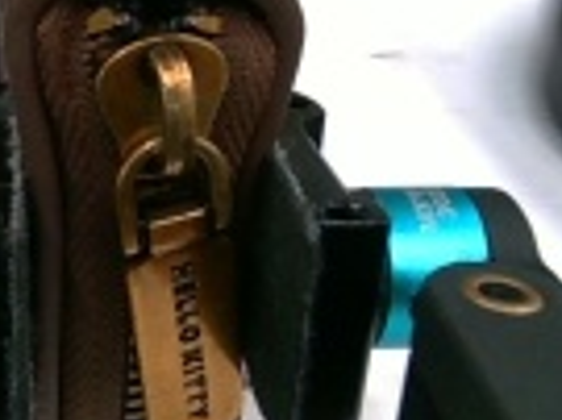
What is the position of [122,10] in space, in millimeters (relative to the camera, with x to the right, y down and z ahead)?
(-15, -19, 86)

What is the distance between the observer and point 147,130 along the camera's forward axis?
3.51 inches

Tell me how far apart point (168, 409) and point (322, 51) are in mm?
274

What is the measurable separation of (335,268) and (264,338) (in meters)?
0.017

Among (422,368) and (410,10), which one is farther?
(410,10)

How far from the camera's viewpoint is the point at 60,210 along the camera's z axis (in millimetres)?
92

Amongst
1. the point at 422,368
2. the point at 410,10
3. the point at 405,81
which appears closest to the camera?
the point at 422,368

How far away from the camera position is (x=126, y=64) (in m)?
0.086

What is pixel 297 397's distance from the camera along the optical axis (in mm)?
91

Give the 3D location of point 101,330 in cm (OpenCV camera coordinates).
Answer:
(-2.0, 1.4, 10.0)

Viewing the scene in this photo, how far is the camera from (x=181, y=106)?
0.086 m

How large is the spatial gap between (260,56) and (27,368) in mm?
40

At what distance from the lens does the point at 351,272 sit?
0.283 feet

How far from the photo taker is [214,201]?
0.094 meters

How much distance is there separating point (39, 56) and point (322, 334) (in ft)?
0.124

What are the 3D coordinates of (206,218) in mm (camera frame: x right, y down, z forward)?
(-8, 1, 95)

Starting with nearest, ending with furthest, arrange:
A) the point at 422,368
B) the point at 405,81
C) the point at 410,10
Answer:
the point at 422,368 < the point at 405,81 < the point at 410,10

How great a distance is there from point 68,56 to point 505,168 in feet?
0.799

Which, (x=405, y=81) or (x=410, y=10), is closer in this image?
(x=405, y=81)

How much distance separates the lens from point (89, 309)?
0.098m

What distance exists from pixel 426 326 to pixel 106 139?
35 millimetres

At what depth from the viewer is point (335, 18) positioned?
1.251 feet
